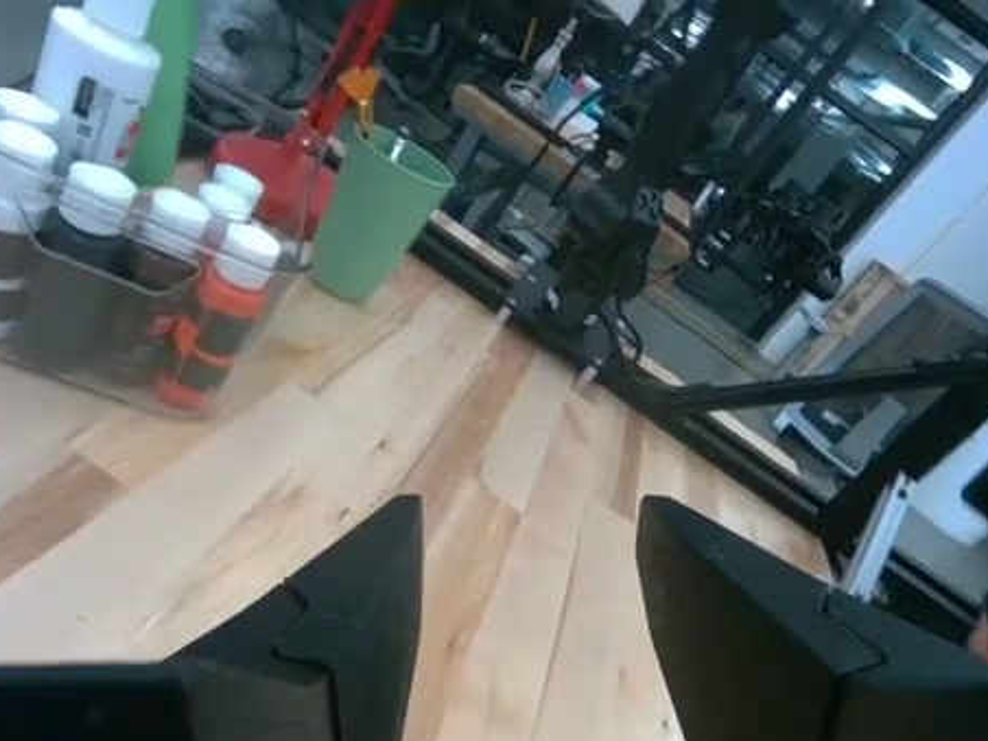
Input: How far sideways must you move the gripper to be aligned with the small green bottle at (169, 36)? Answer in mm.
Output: left 179
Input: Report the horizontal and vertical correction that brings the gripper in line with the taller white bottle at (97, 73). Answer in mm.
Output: left 189 / up 87
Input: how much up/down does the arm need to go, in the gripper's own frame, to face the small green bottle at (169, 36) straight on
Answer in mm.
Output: up 111
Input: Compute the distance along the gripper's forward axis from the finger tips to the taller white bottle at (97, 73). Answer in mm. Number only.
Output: 258
